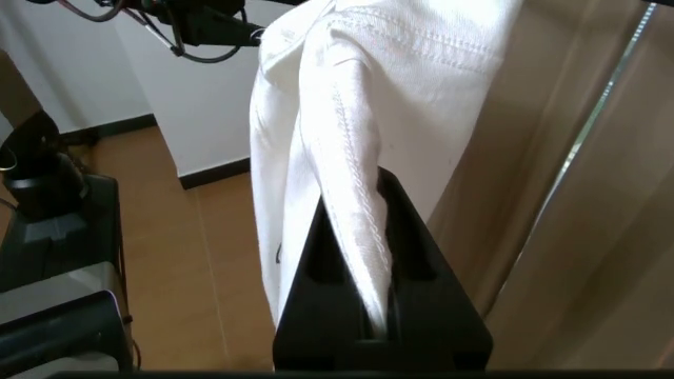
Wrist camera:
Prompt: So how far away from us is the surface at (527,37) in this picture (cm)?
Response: 62 cm

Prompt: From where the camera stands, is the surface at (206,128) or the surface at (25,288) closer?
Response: the surface at (25,288)

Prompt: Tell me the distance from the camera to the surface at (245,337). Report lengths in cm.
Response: 127 cm

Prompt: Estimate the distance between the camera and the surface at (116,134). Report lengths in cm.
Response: 216 cm

